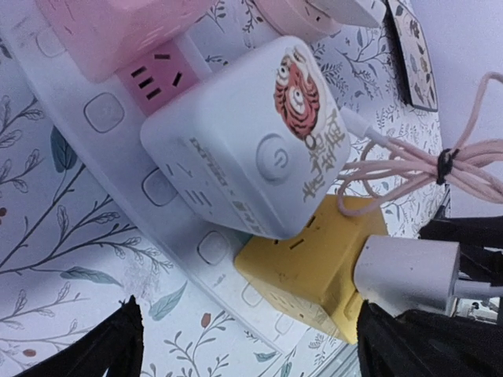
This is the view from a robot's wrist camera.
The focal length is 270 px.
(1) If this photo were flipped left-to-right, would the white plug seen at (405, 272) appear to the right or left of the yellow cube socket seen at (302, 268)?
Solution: Left
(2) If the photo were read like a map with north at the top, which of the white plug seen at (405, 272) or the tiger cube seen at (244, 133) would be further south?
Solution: The white plug
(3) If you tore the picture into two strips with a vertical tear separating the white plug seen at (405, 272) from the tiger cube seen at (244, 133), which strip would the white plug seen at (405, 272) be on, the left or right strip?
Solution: Right
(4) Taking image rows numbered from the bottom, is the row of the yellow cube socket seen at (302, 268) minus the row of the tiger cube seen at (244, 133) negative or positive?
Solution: Negative
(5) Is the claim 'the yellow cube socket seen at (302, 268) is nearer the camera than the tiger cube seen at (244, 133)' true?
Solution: No
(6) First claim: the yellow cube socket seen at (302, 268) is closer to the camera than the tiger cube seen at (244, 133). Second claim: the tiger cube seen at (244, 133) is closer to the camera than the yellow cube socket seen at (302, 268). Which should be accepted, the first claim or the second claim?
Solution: The second claim
